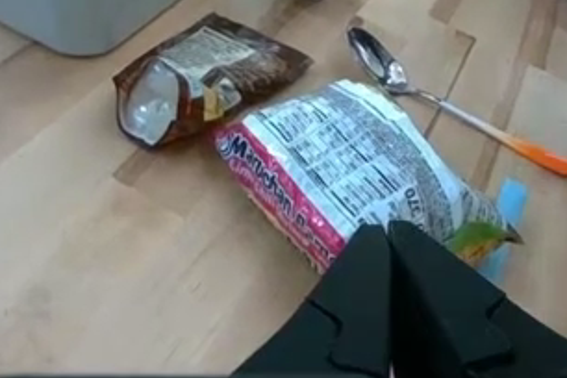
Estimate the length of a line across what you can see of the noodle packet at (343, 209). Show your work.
Physical size ≈ 7.6 cm
Edge pixels: (302, 251), (419, 134)
Apparent size = √((419 − 302)² + (251 − 134)²) = 165 px
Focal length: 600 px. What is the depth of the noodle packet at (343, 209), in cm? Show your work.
Distance = focal length × physical size / apparent size = 600 × 7.6 / 165 = 27.6 cm
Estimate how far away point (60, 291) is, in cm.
24.9
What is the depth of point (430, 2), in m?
0.485
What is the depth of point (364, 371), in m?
0.058
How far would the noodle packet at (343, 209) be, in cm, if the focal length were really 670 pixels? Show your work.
Distance = focal length × physical size / apparent size = 670 × 7.6 / 165 = 30.9 cm
